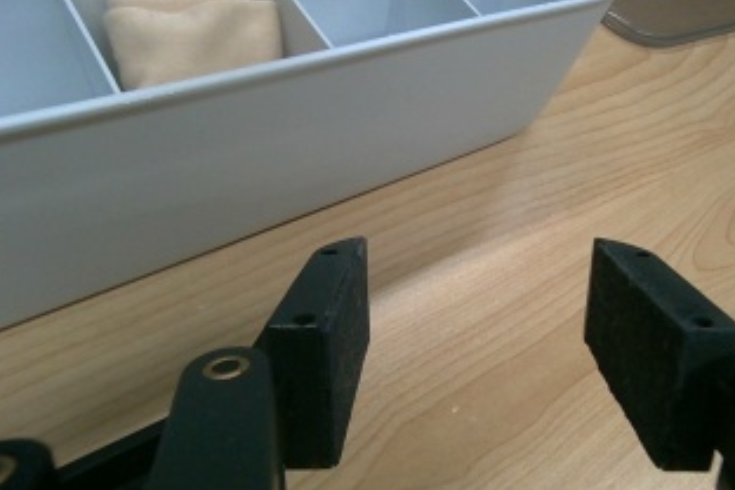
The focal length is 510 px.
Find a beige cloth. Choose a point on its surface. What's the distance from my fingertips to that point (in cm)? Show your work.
Where the fingertips would meet: at (475, 284), depth ≈ 11.4 cm
Beige cloth: at (189, 31), depth ≈ 15.6 cm
Forward = object depth − fingertip depth = 15.6 − 11.4 = 4.2 cm
Right of the fingertips ≈ -8.4 cm
Down from the fingertips ≈ -7.5 cm
Straight-line distance = √(forward² + right² + down²) = √(4.2² + (-8.4)² + (-7.5)²) = 12.0 cm
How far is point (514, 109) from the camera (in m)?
0.21
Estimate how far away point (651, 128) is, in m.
0.28
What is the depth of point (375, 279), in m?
0.18
